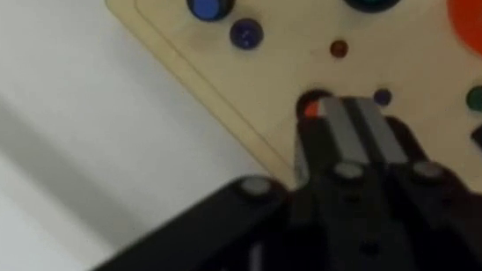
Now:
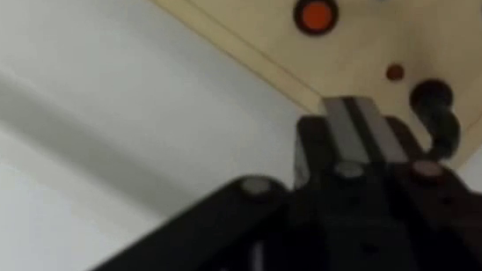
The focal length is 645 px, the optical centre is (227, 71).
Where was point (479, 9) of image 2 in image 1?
[468, 134]
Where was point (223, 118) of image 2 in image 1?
[209, 177]
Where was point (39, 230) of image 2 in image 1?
[12, 248]
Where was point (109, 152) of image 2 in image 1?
[95, 190]
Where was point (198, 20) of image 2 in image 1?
[206, 94]
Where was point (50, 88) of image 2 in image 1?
[50, 120]
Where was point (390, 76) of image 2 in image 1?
hidden
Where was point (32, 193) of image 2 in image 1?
[13, 213]
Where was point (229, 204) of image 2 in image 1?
on the gripper
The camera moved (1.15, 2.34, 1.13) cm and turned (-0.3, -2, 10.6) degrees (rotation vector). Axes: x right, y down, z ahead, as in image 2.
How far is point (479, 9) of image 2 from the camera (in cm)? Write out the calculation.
Match in image 1: (468, 134)
Lens distortion: small
With the camera's turn undone = (468, 134) rotated by (0.3, 2, -10.6) degrees = (501, 83)
Disparity in y = 83 - 9 = 74 px
Pixels from centre = 83 - 71 = 12 px
Depth = (focal length · move down - pixels from centre · move ahead) / disparity = (645 · 2.34 - 12 · 1.13) / 74 = (1509.3 - 13.56) / 74 = 1495.74 / 74 = 20.2 cm
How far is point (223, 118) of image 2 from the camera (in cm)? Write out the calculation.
Match in image 1: (209, 177)
Lens distortion: small
With the camera's turn undone = (209, 177) rotated by (0.3, 2, -10.6) degrees = (251, 173)
Disparity in y = 173 - 118 = 55 px
Pixels from centre = 173 - 71 = 102 px
Depth = (focal length · move down - pixels from centre · move ahead) / disparity = (645 · 2.34 - 102 · 1.13) / 55 = (1509.3 - 115.26) / 55 = 1394.04 / 55 = 25.3 cm
